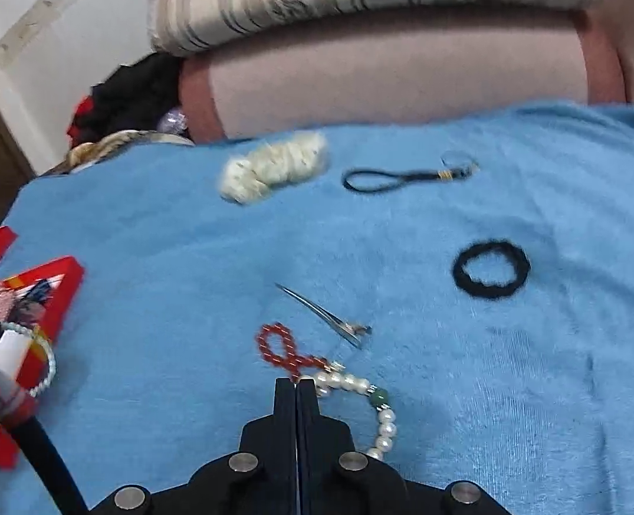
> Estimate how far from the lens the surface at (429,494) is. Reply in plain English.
Its depth is about 65mm.
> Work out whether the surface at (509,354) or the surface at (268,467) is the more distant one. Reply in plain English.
The surface at (509,354), I'd say.
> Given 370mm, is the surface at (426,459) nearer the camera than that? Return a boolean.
true
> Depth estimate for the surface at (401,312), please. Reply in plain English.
Its depth is about 247mm.
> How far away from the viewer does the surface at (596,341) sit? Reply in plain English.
Looks like 181mm.
